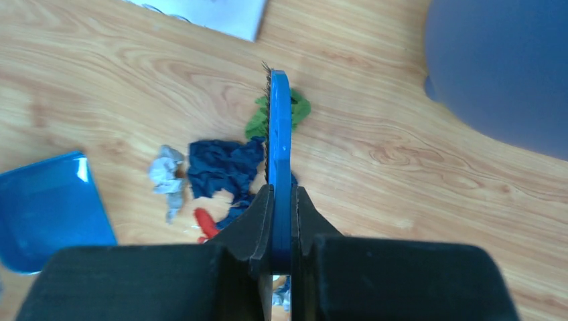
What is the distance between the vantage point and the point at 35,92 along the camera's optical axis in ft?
0.998

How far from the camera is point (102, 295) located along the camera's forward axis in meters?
0.031

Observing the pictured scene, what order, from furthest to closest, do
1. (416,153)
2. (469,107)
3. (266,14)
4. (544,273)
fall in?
(544,273)
(416,153)
(266,14)
(469,107)

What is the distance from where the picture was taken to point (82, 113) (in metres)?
0.308

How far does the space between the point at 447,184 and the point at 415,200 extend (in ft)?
0.126

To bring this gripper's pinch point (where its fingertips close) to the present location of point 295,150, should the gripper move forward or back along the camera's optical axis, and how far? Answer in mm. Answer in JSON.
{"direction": "forward", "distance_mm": 164}

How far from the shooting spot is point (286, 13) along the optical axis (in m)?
0.285

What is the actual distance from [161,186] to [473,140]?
34.3 cm

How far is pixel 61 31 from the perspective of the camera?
0.291 m

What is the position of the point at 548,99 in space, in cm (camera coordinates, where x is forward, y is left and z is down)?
(15.3, -14.4, -3.2)

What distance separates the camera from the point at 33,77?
0.301 m

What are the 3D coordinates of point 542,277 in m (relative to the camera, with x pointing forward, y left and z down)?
(0.339, -0.312, 0.141)

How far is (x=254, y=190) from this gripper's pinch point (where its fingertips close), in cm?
17.6

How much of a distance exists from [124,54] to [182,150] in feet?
0.376

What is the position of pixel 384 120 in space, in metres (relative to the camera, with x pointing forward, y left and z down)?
(0.305, -0.110, -0.041)

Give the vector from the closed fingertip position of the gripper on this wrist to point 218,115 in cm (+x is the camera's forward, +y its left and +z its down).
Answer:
(15.7, 6.1, -6.4)

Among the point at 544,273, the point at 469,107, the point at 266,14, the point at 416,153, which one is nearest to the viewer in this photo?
the point at 469,107

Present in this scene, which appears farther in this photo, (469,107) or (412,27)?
(412,27)

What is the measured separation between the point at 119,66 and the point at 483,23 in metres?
0.320

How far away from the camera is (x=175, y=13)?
0.283 m

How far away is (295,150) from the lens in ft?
1.027

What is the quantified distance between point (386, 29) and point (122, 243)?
37.6 centimetres

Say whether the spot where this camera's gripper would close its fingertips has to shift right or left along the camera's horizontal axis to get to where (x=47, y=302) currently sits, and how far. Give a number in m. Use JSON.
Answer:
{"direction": "left", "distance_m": 0.019}

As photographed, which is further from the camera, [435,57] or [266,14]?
[266,14]

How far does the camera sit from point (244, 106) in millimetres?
305

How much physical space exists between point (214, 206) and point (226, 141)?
0.252ft

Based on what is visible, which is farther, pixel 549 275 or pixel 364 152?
pixel 549 275
